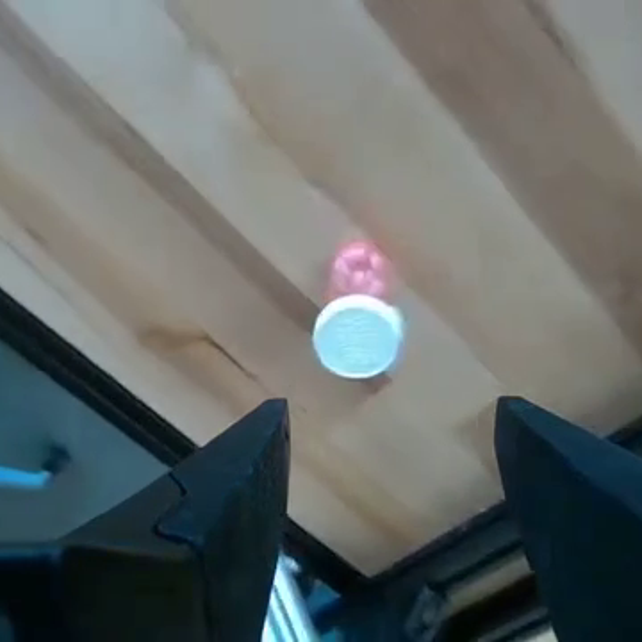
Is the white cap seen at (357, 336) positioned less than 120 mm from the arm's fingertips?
Yes

